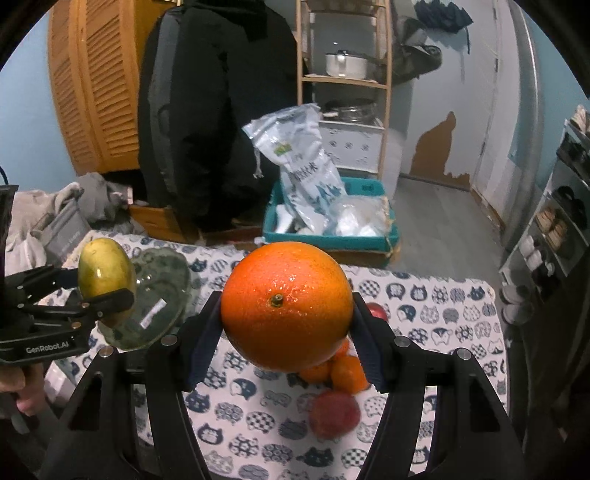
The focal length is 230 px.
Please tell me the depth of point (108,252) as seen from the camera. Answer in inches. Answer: About 5.9 in
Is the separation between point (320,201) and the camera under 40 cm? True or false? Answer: False
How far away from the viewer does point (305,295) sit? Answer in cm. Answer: About 9.0 cm
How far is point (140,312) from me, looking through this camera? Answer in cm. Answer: About 39.3 cm
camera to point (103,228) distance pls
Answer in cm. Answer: About 78.5 cm
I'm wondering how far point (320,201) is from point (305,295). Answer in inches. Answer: About 20.4 in
